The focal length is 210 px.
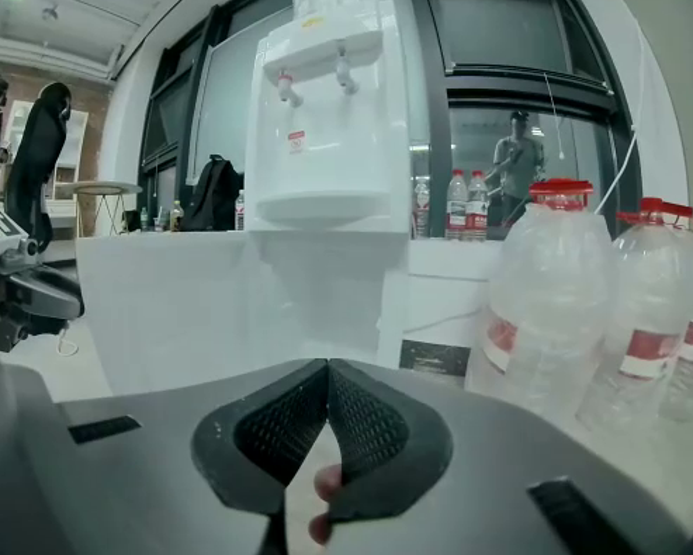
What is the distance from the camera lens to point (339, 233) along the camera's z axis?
1.033 ft

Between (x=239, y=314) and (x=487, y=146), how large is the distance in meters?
1.059

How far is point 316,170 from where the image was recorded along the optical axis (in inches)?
12.95

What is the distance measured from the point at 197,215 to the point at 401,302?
1.160 metres

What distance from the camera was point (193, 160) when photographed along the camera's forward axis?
1233mm

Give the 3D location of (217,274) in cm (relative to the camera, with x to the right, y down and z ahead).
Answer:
(-23.5, -0.1, 34.6)

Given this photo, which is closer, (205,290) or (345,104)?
(345,104)

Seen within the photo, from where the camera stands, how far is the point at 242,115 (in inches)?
40.65

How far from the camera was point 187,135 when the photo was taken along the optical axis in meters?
1.158

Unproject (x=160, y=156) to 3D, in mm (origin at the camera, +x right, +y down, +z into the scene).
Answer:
(-1668, -1065, 1309)

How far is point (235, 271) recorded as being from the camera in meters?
0.373

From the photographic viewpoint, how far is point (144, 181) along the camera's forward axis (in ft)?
4.949

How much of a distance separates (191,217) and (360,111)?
1.128 metres

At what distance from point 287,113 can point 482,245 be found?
0.553 metres

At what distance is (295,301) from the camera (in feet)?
1.219

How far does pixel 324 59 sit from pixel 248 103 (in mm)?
1171

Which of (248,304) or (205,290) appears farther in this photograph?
(248,304)

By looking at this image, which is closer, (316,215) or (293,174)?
(316,215)

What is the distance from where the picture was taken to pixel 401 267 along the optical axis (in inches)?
11.77

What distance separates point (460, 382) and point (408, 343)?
18.3cm

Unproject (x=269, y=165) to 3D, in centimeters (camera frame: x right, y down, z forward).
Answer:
(-14.4, -21.1, 34.7)

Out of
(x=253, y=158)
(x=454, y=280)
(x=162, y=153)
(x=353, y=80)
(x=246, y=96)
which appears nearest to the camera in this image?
(x=353, y=80)

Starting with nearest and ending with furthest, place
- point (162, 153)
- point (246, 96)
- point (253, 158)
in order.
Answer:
point (253, 158)
point (246, 96)
point (162, 153)
